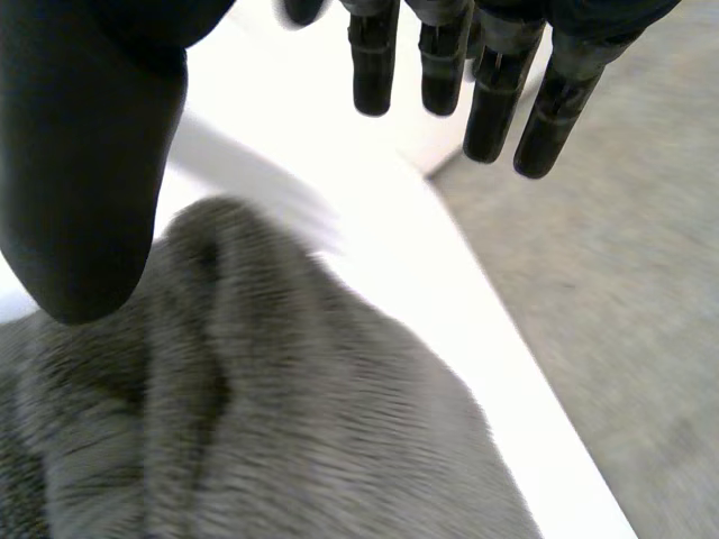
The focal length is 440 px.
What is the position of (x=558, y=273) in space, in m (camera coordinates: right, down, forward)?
(0.316, 0.012, 0.686)

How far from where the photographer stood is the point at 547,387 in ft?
2.055

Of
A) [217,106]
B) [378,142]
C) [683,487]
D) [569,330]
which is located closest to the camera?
[217,106]

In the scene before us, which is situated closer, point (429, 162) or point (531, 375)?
point (531, 375)

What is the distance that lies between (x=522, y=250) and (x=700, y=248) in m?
0.238

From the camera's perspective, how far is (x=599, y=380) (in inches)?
23.64

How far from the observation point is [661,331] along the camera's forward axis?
0.570m

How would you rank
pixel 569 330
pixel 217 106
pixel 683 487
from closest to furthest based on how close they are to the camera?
1. pixel 217 106
2. pixel 683 487
3. pixel 569 330

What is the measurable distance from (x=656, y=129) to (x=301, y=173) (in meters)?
0.560

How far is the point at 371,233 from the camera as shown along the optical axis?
1.557 feet

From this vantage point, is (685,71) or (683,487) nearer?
(683,487)

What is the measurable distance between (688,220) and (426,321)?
16.63 inches

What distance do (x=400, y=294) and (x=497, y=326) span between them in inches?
10.05

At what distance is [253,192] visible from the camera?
34.0 centimetres

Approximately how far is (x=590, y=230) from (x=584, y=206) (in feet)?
0.143

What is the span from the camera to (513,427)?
445mm

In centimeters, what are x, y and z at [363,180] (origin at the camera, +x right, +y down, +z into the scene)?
(1.0, -11.0, 57.1)

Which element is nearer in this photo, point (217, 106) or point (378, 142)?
point (217, 106)

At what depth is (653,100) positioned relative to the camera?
670mm

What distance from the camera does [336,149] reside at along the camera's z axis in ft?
1.854

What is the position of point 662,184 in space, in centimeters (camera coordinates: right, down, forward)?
(43.7, -11.6, 62.5)

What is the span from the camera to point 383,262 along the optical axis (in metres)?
0.451

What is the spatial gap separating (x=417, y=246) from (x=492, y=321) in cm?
16.2
